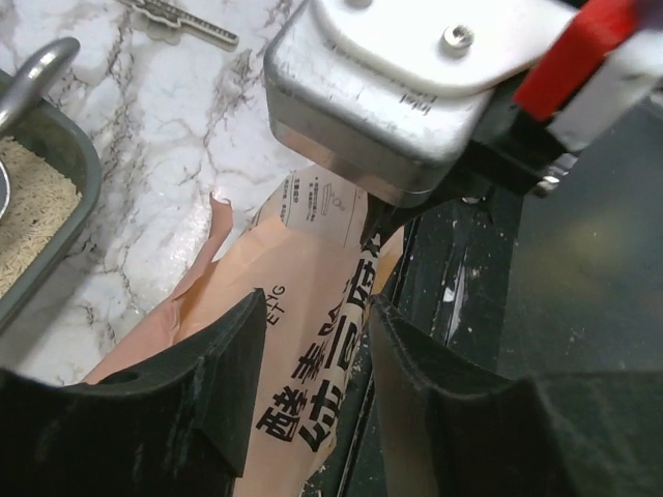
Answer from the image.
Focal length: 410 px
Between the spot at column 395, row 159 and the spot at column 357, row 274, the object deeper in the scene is the spot at column 357, row 274.
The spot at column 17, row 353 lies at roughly 11 in from the camera.
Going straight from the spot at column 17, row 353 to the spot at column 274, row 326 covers 8 in.
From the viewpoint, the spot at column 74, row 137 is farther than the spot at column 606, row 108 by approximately 9 in.
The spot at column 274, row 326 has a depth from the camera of 8 in.
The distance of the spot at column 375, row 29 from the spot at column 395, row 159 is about 1 in.
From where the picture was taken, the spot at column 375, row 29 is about 3 in away.
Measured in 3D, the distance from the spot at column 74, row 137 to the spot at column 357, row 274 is 9 in.
